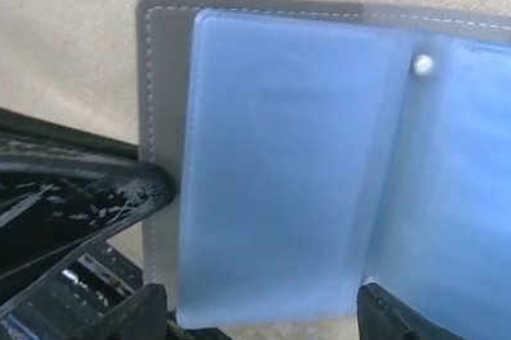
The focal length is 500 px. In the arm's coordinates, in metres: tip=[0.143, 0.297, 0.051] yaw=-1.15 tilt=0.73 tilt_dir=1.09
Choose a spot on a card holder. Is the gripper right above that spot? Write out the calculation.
Card holder: pixel (483, 184)
Going straight down, the gripper lands at: (276, 282)
Error right in the image ~ 0.055 m
Error up in the image ~ 0.035 m
Image right, in the arm's axes = (cos(yaw), sin(yaw)) = (cos(-1.15), sin(-1.15)) = (0.408, -0.913)
Image up, in the arm's axes = (-sin(yaw), cos(yaw)) = (0.913, 0.408)
Move = error right * image right + error up * image up = 0.055 * (0.408, -0.913) + 0.035 * (0.913, 0.408) = (0.054, -0.036) m
Goal = tip + move = (0.143, 0.297) + (0.054, -0.036) = (0.197, 0.261) m
Length of the move = sqrt(0.054**2 + (-0.036)**2) = 0.065 m
Lined up (within 0.02 m)? 0.065 >= 0.02, so no
